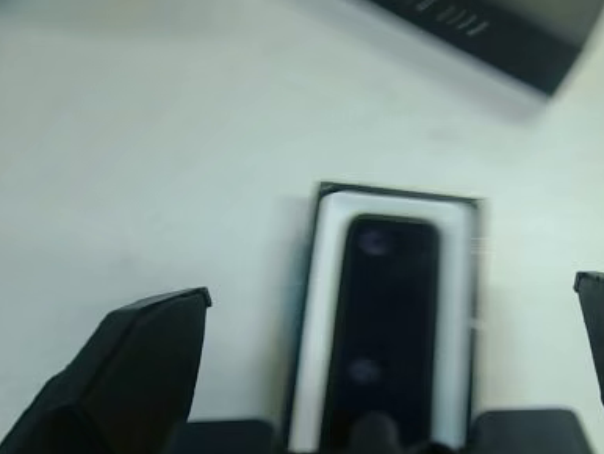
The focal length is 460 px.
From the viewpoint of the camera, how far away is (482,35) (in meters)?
0.16

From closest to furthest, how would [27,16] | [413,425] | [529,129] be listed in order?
[413,425], [529,129], [27,16]

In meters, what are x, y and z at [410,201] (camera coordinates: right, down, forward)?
(0.029, -0.007, 0.124)

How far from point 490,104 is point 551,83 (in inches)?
0.81

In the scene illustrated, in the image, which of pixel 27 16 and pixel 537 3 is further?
pixel 27 16

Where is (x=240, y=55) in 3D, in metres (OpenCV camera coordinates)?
(-0.019, -0.055, 0.172)

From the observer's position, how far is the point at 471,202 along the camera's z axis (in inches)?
4.83

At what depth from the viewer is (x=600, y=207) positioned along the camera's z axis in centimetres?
14.1

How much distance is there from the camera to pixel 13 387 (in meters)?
0.13

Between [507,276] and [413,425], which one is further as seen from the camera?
[507,276]

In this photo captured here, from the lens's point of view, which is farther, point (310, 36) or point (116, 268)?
point (310, 36)

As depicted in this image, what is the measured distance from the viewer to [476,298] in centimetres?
11.2

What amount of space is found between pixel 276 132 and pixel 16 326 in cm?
9.3

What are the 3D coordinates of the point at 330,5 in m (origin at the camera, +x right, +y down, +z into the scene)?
(0.011, -0.076, 0.178)

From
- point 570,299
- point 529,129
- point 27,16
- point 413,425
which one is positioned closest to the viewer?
point 413,425

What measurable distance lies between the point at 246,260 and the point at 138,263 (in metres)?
0.03

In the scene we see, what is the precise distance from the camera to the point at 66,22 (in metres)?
0.18

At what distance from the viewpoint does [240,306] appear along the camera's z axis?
0.450 ft

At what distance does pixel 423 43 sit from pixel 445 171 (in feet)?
0.16

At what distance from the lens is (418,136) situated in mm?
156

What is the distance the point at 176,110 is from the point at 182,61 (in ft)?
0.06

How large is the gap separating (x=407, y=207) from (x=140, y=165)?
0.276 ft

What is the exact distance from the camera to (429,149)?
0.15 metres
